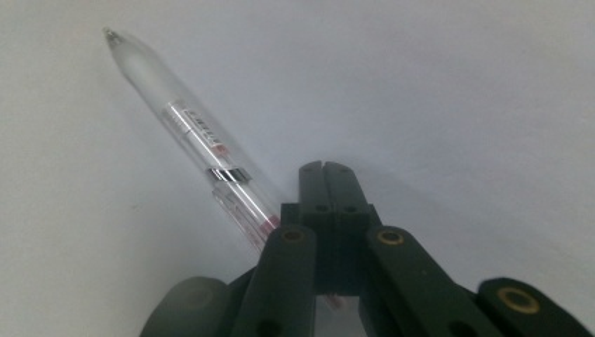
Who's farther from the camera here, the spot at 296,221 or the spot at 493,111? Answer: The spot at 493,111
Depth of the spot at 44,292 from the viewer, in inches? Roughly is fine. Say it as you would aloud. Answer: Four inches
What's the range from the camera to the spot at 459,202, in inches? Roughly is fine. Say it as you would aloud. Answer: Four inches
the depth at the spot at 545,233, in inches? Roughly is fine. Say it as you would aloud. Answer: Four inches
